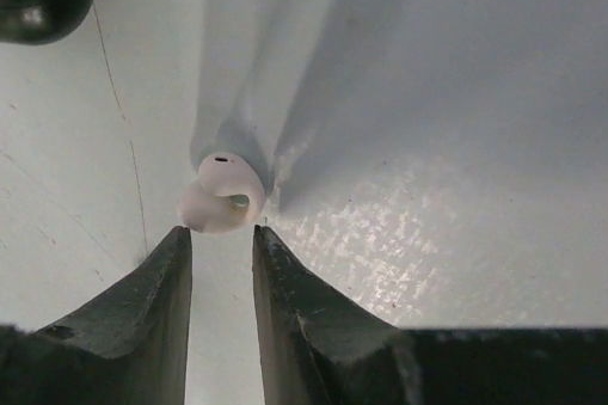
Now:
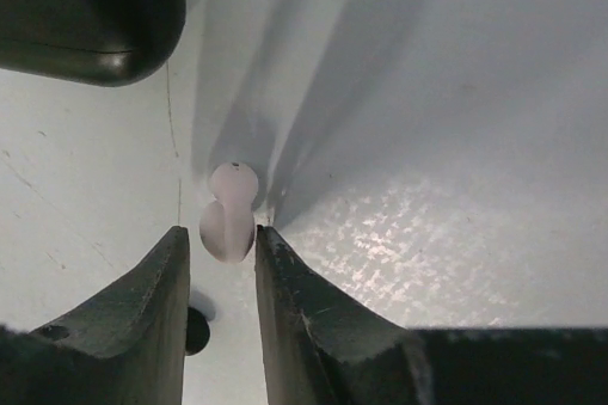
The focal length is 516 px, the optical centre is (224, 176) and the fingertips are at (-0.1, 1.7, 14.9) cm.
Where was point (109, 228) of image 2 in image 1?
[83, 199]
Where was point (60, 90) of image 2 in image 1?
[17, 60]
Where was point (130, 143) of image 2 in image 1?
[85, 110]
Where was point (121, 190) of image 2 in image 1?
[85, 158]
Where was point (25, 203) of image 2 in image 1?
[11, 178]
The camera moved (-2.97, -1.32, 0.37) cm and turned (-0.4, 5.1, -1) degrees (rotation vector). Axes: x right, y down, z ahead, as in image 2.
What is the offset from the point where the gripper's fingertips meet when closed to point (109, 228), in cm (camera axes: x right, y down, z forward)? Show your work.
In image 1: (83, 199)
Lens distortion: small
Corrected for the turn = (83, 199) rotated by (0.4, -5.1, 1) degrees = (32, 193)
Shift in x = 32 - 109 = -77 px
Pixels from centre = 32 - 224 = -192 px
Depth = (focal length · move right - pixels from centre · move ahead) / shift = (516 · (-2.97) - (-192) · 0.37) / (-77) = (-1532.52 - (-71.04)) / (-77) = -1461.48 / (-77) = 19.0 cm
Right of the camera = (x - centre x) · depth / focal length = (109 - 224) · 19.0 / 516 = -4.2 cm
Down from the camera = (y - centre y) · depth / focal length = (228 - 176) · 19.0 / 516 = 1.9 cm
Offset = (right, down, depth) - fingertips = (-4.2, 1.9, 19.0) - (-0.1, 1.7, 14.9) = (-4.1, 0.2, 4.1) cm
Between the fingers? no
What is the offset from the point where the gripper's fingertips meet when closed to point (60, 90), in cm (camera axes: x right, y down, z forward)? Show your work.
In image 1: (17, 60)
Lens distortion: small
Corrected for the turn = (17, 60) rotated by (0.4, -5.1, 1) degrees = (-37, 47)
Shift in x = -37 - 60 = -97 px
Pixels from centre = -37 - 224 = -261 px
Depth = (focal length · move right - pixels from centre · move ahead) / shift = (516 · (-2.97) - (-261) · 0.37) / (-97) = (-1532.52 - (-96.57)) / (-97) = -1435.95 / (-97) = 14.8 cm
Right of the camera = (x - centre x) · depth / focal length = (60 - 224) · 14.8 / 516 = -4.7 cm
Down from the camera = (y - centre y) · depth / focal length = (90 - 176) · 14.8 / 516 = -2.5 cm
Offset = (right, down, depth) - fingertips = (-4.7, -2.5, 14.8) - (-0.1, 1.7, 14.9) = (-4.6, -4.2, -0.1) cm
Between the fingers? no
